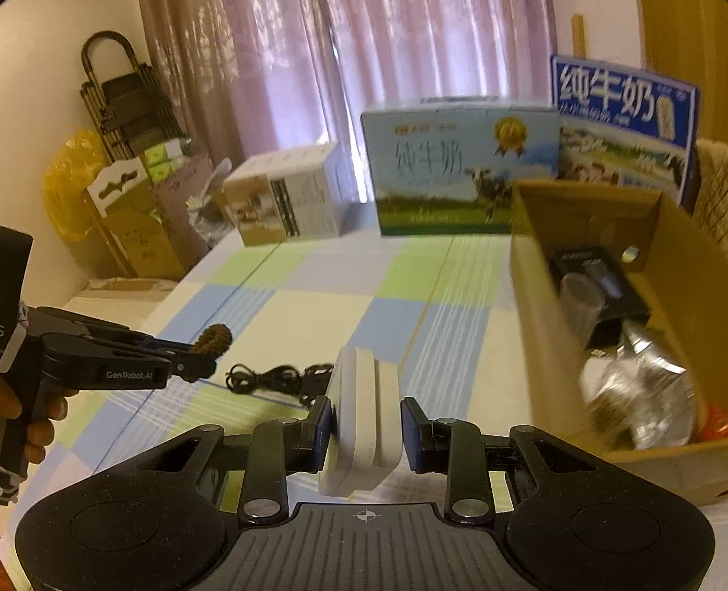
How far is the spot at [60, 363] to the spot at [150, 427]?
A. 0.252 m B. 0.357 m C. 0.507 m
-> A. 0.252 m
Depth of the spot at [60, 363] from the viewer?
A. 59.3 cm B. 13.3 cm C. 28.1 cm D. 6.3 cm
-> B. 13.3 cm
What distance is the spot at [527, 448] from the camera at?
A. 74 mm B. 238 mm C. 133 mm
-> A. 74 mm
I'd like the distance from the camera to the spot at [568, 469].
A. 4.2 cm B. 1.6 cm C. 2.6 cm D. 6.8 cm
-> D. 6.8 cm
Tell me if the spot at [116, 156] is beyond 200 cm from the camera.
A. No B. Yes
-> A. No
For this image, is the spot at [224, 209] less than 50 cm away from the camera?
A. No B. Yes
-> A. No
